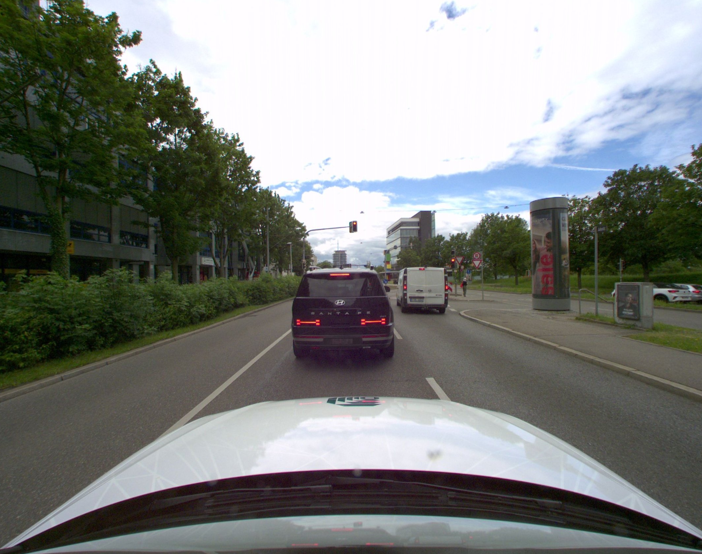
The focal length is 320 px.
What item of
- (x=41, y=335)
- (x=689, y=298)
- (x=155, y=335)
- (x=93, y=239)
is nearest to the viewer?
(x=41, y=335)

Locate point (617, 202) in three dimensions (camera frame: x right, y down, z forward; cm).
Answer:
(2748, -758, 3312)

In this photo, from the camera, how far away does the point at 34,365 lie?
5.62 meters

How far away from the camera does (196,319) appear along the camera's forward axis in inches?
454

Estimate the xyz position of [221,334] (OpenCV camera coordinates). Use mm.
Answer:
(-3818, 1681, 9382)

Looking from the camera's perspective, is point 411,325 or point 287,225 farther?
point 287,225

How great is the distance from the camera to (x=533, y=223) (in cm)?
1426

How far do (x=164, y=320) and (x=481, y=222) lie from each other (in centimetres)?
6468

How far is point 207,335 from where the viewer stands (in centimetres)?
947

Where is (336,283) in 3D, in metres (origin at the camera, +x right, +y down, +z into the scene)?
(-0.36, 0.15, 7.70)

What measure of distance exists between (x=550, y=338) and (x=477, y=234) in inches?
2308

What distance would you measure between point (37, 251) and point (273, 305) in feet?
38.4

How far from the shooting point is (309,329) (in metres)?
5.29

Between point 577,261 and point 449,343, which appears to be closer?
point 449,343

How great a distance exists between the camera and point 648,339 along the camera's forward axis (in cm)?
697

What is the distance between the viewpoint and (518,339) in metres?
7.65

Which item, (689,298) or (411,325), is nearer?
(411,325)

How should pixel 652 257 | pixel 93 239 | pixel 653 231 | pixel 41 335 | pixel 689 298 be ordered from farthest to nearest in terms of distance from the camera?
1. pixel 652 257
2. pixel 653 231
3. pixel 689 298
4. pixel 93 239
5. pixel 41 335

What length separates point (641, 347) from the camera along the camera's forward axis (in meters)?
6.17

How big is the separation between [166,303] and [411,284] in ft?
29.2

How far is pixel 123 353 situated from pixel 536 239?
15254 mm

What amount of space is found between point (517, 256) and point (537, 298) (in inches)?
1373

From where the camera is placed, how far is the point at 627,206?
32366mm
